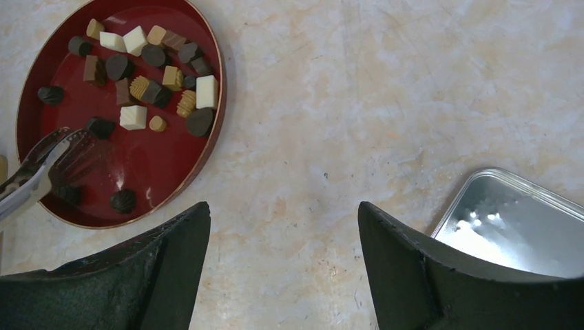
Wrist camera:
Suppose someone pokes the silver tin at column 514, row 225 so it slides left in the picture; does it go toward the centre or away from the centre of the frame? Toward the centre
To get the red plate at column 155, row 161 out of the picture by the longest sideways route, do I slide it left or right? Right
